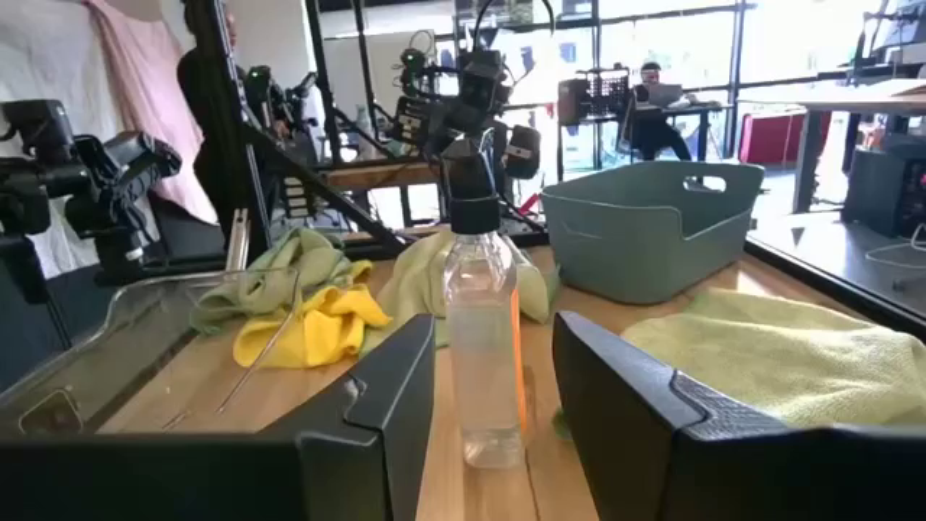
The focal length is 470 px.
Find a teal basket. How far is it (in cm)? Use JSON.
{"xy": [651, 223], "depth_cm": 49.0}
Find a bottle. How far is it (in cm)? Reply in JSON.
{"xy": [481, 340], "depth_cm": 28.6}
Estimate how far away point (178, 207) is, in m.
3.476
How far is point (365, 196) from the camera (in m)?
1.927
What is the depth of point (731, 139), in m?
3.947
